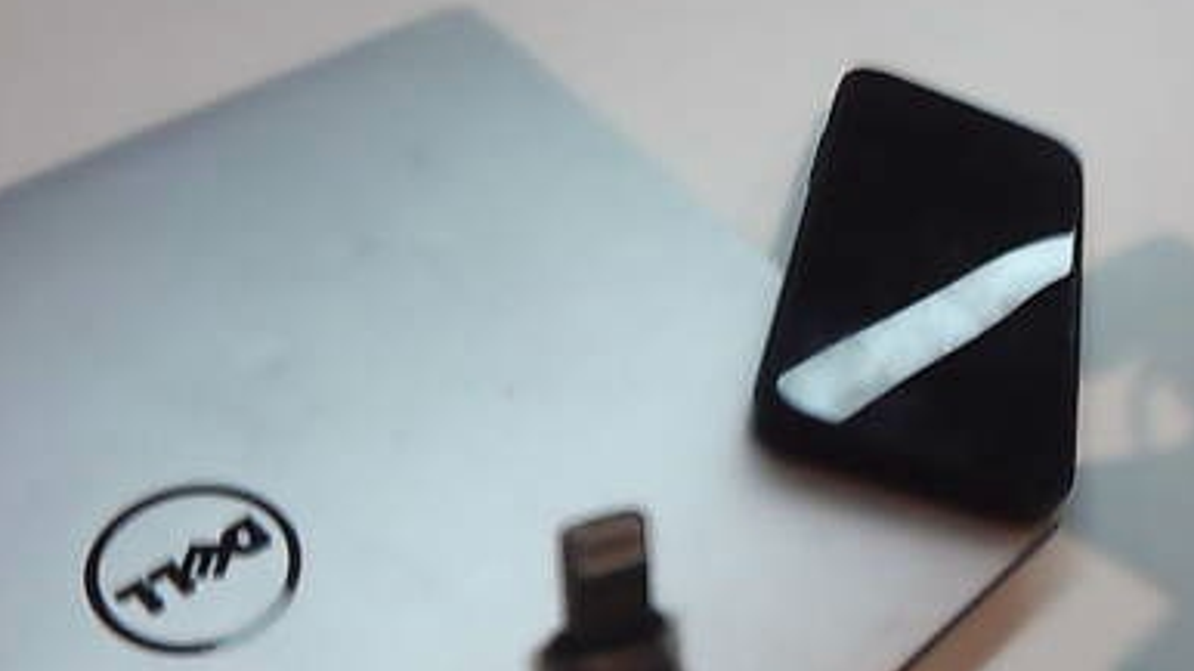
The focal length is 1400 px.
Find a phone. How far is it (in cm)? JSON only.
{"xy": [923, 338], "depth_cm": 35.6}
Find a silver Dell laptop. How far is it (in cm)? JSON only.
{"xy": [187, 456], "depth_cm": 30.0}
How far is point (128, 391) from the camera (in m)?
0.31
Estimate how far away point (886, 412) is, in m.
0.33
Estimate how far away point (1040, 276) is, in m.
0.39
